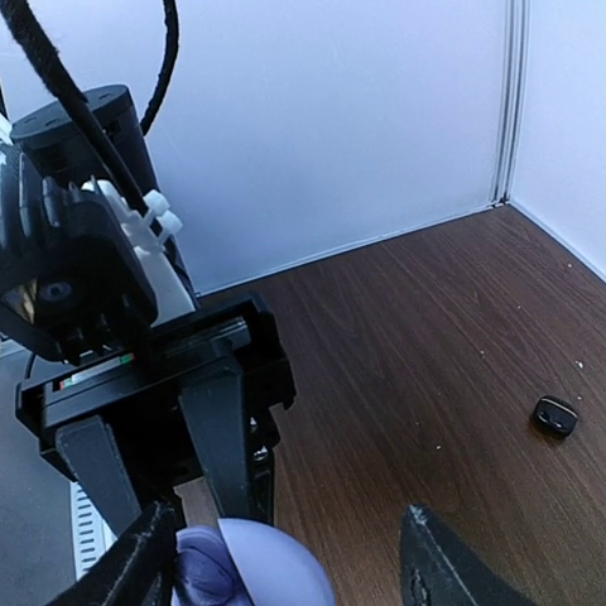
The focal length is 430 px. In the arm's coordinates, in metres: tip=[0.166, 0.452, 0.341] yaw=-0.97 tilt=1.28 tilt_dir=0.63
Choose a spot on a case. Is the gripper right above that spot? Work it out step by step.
Case: at (263, 571)
Spot straight below the gripper: (288, 529)
Error right in the picture ≈ -0.004 m
Error up in the picture ≈ -0.012 m
Picture right, in the arm's axes = (cos(yaw), sin(yaw)) = (cos(-0.97), sin(-0.97)) = (0.565, -0.825)
Picture up, in the arm's axes = (-sin(yaw), cos(yaw)) = (0.825, 0.565)
Move = error right × picture right + error up × picture up = -0.004 × (0.565, -0.825) + (-0.012) × (0.825, 0.565) = (-0.012, -0.003) m
New position = tip + move = (0.166, 0.452) + (-0.012, -0.003) = (0.154, 0.449) m
Length of the move = √((-0.012)² + (-0.003)²) = 0.012 m
Lined up (within 0.02 m)? 0.012 < 0.02, so yes
